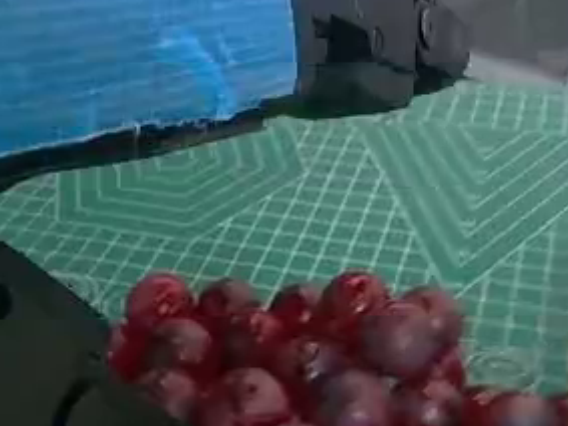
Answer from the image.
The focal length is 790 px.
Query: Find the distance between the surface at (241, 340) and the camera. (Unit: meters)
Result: Approx. 0.186 m.
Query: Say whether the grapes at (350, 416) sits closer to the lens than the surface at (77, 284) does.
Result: Yes.
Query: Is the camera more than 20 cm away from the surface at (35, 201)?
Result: Yes.
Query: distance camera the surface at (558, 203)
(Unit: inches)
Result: Approx. 11.5 in.
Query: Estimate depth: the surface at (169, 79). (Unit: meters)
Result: Approx. 0.069 m.
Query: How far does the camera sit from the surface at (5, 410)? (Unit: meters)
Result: Approx. 0.085 m.
